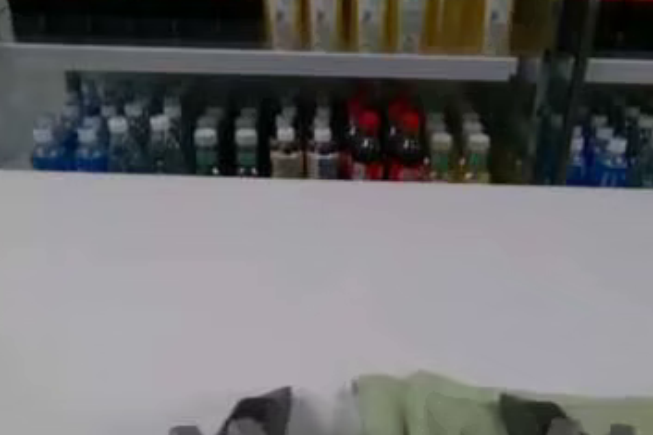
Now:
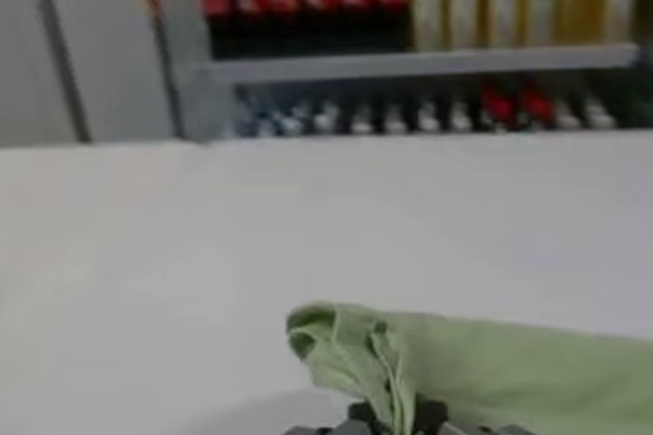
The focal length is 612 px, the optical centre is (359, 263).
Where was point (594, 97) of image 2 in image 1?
[471, 113]
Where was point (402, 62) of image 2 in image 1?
[254, 58]
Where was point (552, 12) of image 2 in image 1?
[424, 13]
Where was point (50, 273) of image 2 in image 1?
out of view
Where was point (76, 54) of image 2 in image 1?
out of view
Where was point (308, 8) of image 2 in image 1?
out of view
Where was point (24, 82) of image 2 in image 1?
out of view
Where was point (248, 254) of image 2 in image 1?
out of view
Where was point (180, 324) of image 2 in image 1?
out of view
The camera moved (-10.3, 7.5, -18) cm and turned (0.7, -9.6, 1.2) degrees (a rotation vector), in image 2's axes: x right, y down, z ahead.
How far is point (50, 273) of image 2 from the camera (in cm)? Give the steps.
Same point in image 1: out of view, so can't triangulate
Estimated depth ≈ 39.3 cm
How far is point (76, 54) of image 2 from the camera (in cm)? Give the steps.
Same point in image 1: out of view, so can't triangulate
Estimated depth ≈ 194.6 cm
